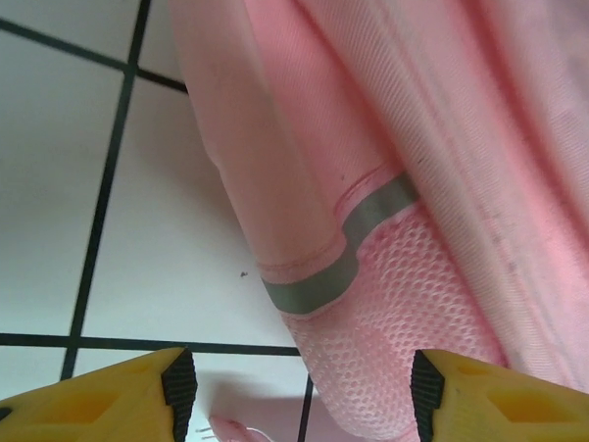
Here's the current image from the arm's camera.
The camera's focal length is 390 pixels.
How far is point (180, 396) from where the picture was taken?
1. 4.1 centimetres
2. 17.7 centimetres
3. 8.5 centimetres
3.

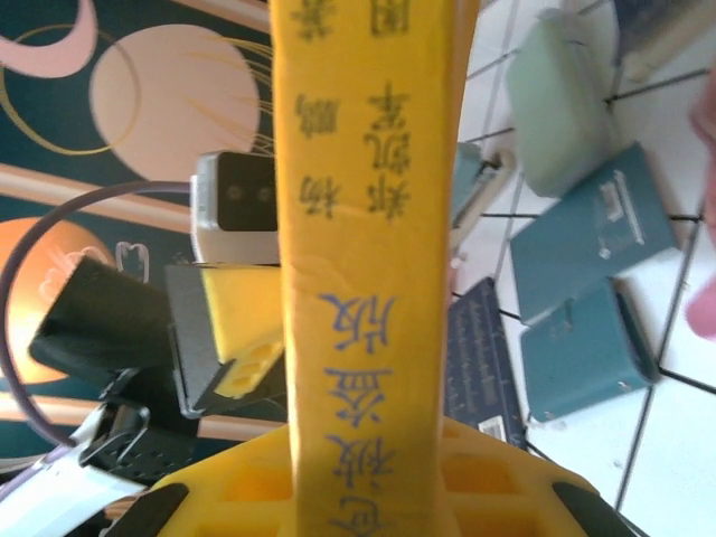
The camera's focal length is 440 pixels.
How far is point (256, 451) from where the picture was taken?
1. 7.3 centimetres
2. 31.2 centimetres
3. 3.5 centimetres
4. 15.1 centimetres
1.

